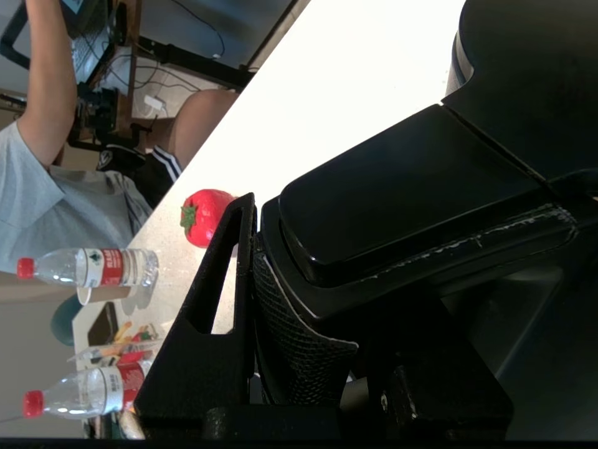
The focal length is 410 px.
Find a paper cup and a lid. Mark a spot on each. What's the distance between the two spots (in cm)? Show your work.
Paper cup: pixel (104, 294), depth ~ 70.8 cm
Lid: pixel (34, 409), depth ~ 51.4 cm
Gap in the image plane ~ 11.9 cm
Depth gap = 70.8 - 51.4 = 19.4 cm
Distance = sqrt(gap in the image plane**2 + depth gap**2) = sqrt(11.9**2 + 19.4**2) = 22.8 cm
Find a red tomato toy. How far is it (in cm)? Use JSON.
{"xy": [204, 207], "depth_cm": 41.8}
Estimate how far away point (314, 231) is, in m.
0.097
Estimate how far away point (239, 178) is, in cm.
52.1
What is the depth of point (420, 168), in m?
0.102
